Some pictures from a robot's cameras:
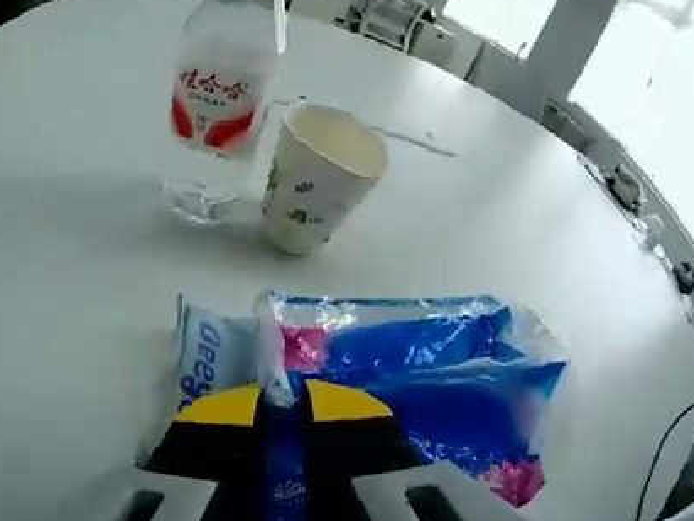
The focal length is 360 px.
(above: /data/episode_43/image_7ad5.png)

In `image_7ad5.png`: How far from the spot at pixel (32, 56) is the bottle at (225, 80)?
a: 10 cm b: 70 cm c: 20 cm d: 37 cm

d

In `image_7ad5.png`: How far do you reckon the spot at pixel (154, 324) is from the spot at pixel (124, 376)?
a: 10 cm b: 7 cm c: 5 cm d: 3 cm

d

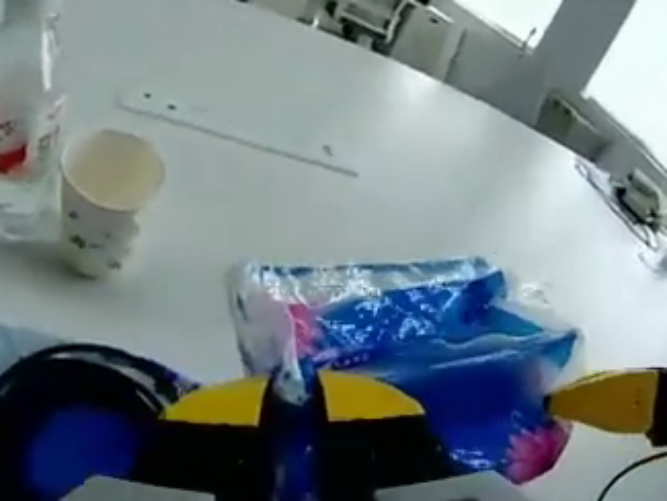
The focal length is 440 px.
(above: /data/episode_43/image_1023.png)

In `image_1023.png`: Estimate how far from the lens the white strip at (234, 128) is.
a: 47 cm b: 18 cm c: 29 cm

a

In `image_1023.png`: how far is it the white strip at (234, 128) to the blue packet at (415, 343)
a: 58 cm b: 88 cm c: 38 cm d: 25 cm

c

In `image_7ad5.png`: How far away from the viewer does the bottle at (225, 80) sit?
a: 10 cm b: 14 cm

b

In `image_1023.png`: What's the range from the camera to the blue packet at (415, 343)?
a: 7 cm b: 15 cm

b

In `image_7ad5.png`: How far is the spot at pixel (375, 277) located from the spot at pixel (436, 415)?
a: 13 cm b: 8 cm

a

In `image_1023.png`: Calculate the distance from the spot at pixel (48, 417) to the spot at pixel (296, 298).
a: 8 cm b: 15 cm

b

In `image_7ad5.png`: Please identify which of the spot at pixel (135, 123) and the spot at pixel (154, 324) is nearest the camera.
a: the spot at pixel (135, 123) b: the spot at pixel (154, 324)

b

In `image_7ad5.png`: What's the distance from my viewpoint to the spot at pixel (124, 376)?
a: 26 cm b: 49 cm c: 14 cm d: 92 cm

c

